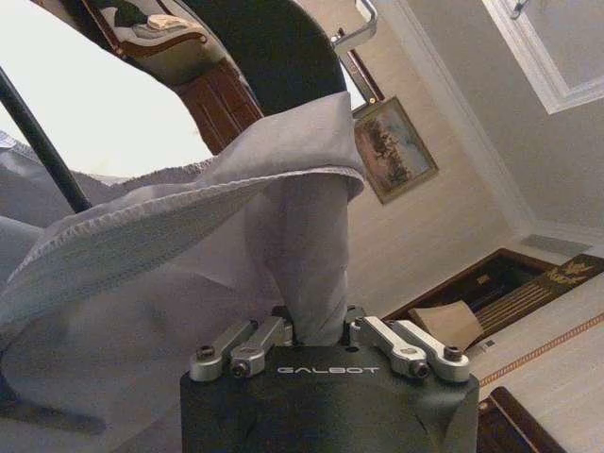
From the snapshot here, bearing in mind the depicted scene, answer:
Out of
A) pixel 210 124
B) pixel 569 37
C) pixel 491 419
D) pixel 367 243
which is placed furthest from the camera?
pixel 367 243

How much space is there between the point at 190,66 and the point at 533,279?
10.635ft

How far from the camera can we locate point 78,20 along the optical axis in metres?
3.002

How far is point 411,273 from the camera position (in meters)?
3.670

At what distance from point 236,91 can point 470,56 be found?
191.3 cm

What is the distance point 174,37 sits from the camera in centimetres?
277.5

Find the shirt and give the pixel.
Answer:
(312, 244)

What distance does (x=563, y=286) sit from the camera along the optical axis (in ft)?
7.966

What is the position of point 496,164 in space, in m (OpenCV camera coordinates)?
(1.901, -0.618, 3.508)

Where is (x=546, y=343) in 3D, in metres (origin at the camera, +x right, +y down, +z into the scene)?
(1.414, 0.647, 2.080)

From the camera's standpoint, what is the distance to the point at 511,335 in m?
2.315

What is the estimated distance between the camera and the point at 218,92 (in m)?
3.069

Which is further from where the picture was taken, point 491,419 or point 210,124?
point 210,124

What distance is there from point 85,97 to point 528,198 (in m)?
3.746

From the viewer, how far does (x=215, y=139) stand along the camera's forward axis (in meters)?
3.109

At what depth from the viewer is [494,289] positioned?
3425 mm

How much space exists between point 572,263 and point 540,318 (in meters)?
0.588

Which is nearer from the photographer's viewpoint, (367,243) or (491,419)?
(491,419)
